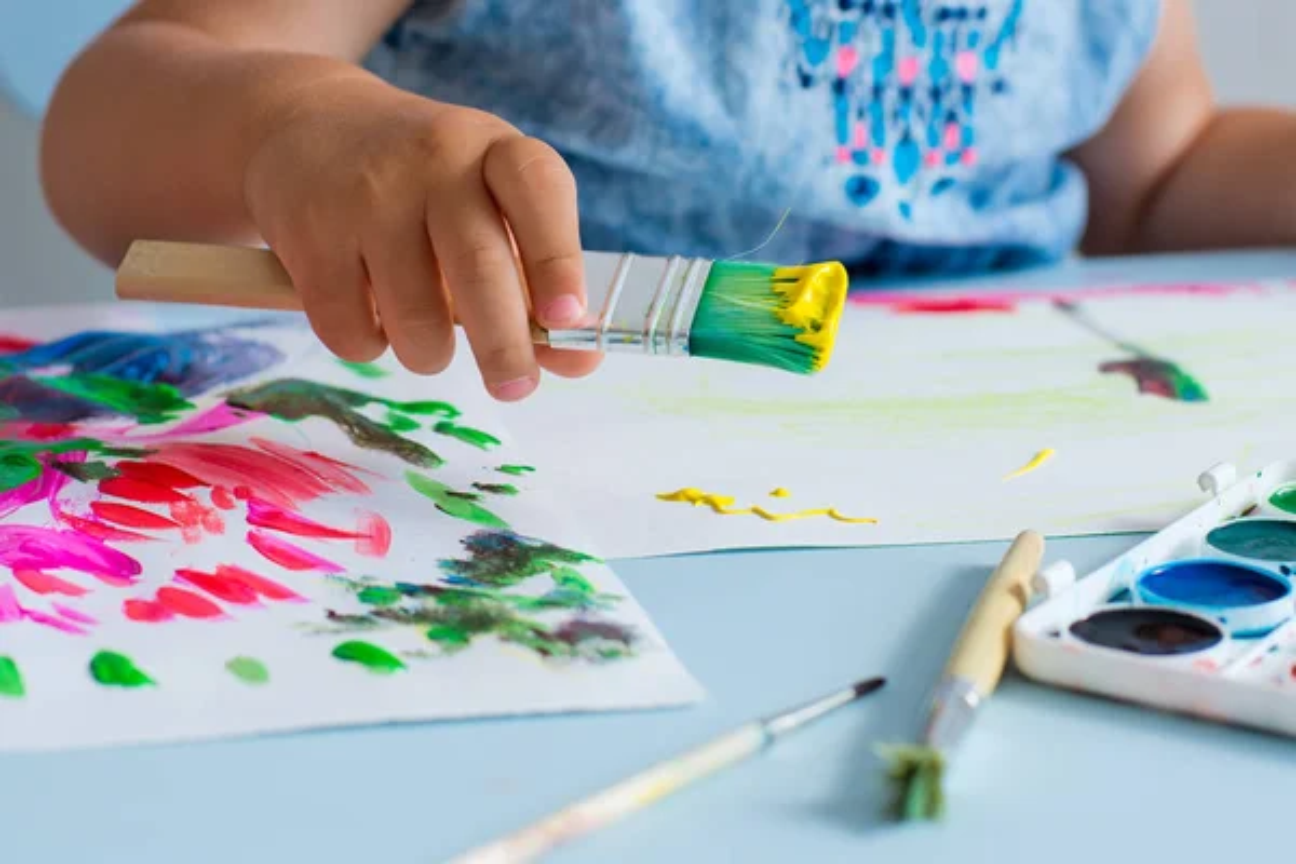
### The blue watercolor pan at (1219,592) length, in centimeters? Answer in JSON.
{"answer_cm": 3}

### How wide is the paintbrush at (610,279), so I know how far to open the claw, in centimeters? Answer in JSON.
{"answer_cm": 2}

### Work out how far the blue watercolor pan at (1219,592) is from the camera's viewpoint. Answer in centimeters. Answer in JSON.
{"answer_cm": 46}

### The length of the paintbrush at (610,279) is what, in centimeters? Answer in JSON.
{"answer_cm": 16}

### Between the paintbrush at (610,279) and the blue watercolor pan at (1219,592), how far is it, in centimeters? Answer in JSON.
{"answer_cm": 15}

